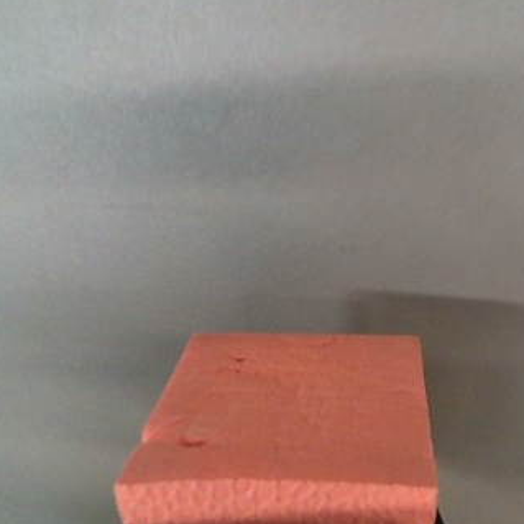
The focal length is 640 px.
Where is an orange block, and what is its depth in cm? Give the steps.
Location: (276, 488)
Edges: (117, 497), (436, 497)
Size in the image = 436 − 117 = 319 px
True size ≈ 5.7 cm
Distance from the camera = focal length × true size / size in the image = 640 × 5.7 / 319 = 11.4 cm
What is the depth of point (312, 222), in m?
0.21
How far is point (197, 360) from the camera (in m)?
0.16
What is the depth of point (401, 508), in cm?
11.3
